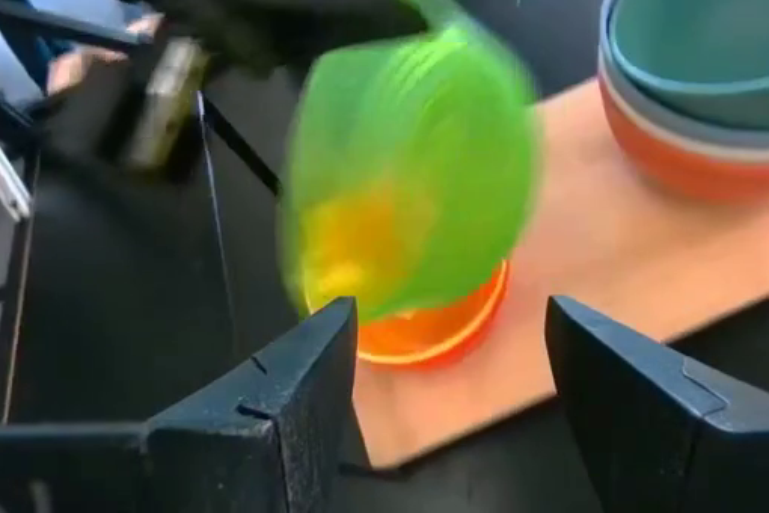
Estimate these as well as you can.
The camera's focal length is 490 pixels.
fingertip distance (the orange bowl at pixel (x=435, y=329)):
0.20 m.
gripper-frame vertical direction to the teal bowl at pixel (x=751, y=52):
Up.
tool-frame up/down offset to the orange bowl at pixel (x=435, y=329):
Down by 0.10 m.
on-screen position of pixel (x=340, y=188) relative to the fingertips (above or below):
Above.
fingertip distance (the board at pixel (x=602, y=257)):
0.23 m.
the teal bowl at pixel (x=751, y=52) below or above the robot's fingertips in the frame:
Above.
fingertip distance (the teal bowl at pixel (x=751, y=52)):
0.27 m.
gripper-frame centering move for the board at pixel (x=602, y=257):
Right by 0.11 m and down by 0.06 m.
